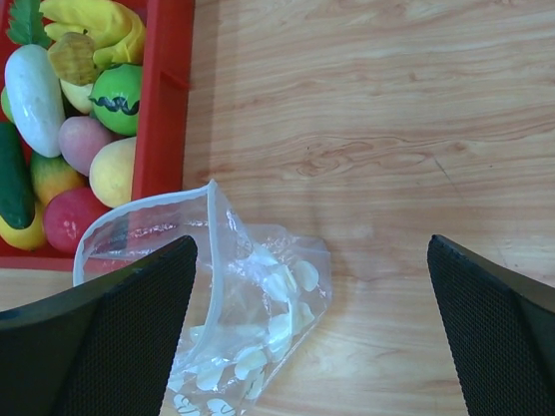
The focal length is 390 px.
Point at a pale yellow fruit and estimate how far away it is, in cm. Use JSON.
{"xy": [112, 166], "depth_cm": 39.8}
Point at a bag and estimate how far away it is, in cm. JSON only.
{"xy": [263, 290], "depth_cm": 34.6}
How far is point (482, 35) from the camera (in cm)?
35.5
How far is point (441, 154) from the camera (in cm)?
35.3
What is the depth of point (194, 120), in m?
0.468
